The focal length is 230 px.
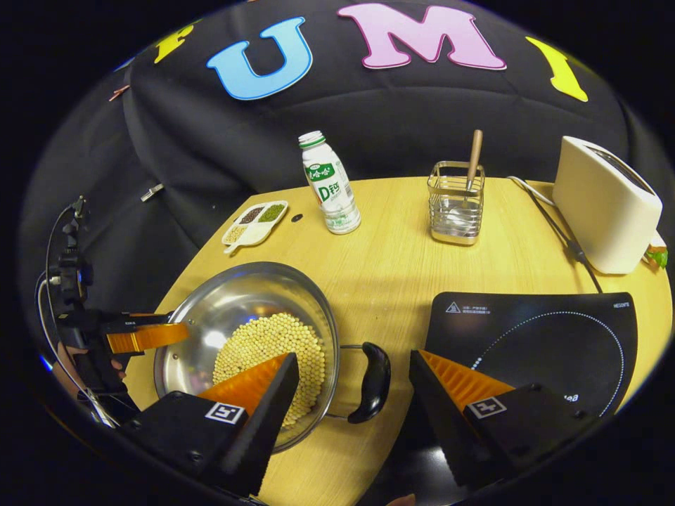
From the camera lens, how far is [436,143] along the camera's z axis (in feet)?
1.658

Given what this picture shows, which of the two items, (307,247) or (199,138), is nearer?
(307,247)

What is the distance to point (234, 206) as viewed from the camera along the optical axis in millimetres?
806

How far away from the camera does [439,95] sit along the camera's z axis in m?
0.390

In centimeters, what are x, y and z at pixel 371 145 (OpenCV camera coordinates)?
(9.2, -34.8, 56.9)

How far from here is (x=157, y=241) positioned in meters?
0.732

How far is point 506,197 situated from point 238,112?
2.528 feet

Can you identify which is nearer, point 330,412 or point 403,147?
point 330,412

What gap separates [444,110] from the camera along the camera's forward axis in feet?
1.381

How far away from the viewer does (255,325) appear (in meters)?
0.271

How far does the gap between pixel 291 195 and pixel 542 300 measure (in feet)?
2.141

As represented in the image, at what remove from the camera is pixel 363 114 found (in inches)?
19.65

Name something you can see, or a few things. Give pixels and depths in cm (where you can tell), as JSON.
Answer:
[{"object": "pot", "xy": [230, 302], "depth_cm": 29.0}, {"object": "white toaster", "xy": [606, 204]}, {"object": "wooden stick", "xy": [475, 157], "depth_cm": 27.1}, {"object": "drink bottle", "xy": [330, 184], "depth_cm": 34.2}, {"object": "black induction cooktop", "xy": [531, 337], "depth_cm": 13.2}]

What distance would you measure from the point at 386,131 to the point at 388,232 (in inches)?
14.49

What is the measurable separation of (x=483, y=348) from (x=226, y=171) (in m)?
0.866

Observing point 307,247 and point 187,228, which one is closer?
point 307,247

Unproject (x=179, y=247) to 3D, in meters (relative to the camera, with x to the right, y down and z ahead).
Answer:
(-0.662, -0.030, 0.780)

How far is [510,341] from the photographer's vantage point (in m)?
0.140
